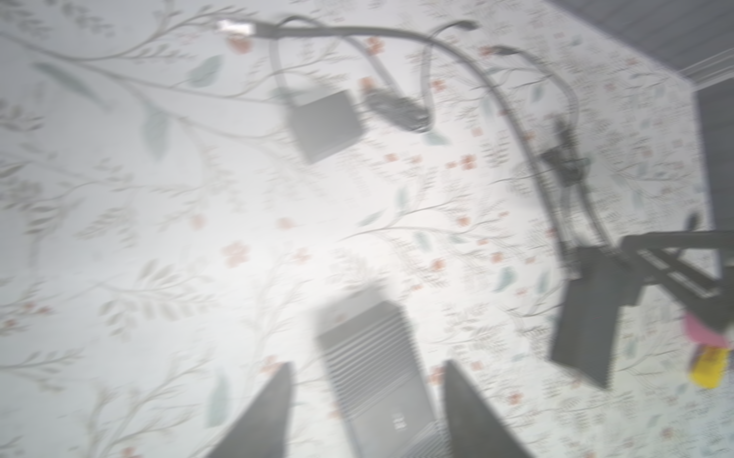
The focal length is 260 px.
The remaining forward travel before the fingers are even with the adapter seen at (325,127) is 14 centimeters.
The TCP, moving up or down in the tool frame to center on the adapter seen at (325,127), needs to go 7 centimeters up.
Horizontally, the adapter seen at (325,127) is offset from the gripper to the left.
